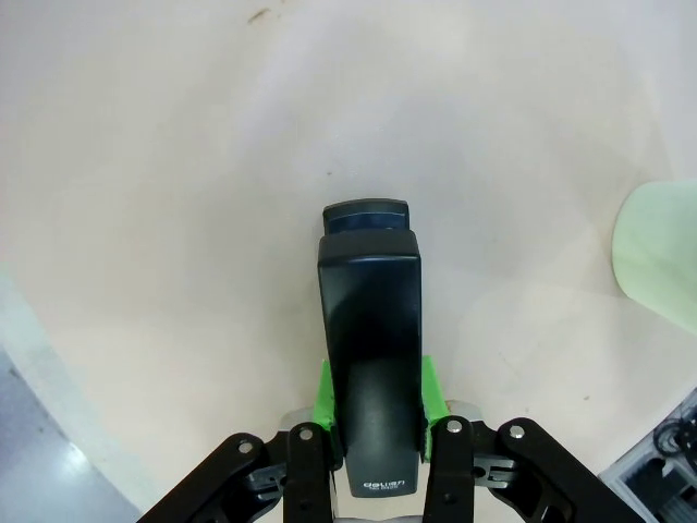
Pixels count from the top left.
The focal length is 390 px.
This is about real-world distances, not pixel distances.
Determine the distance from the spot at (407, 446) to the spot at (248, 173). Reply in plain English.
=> Straight line: 0.118 m.
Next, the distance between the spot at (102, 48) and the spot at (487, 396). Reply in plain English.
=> About 0.243 m.
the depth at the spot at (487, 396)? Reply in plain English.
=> Looks like 0.182 m.
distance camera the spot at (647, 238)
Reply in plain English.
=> Looks like 0.143 m.
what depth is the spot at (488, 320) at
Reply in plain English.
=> I'd estimate 0.172 m.
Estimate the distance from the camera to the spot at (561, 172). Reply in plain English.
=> It's roughly 0.159 m from the lens.
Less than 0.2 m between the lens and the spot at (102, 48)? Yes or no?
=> yes
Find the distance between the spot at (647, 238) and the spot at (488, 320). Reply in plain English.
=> 0.085 m
